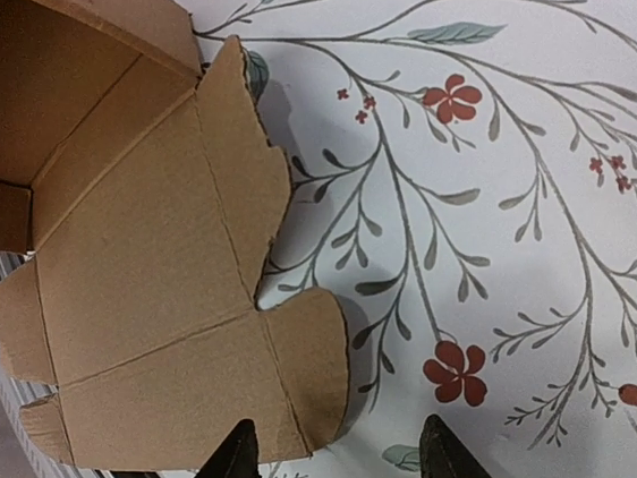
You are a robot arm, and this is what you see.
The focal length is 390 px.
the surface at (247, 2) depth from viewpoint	14 cm.
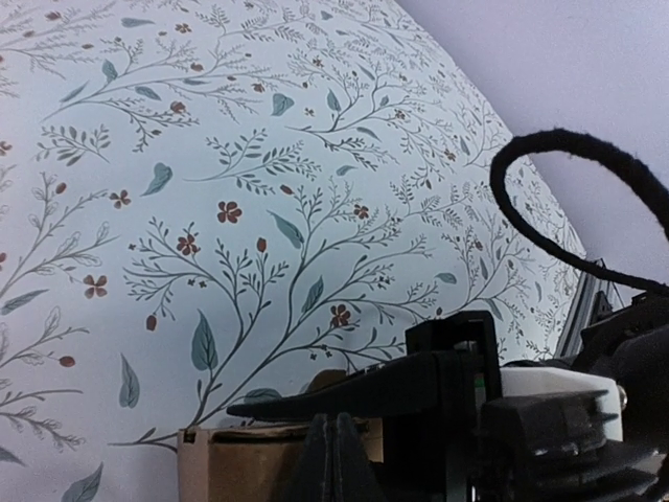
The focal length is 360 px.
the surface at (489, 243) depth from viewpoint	35 cm.
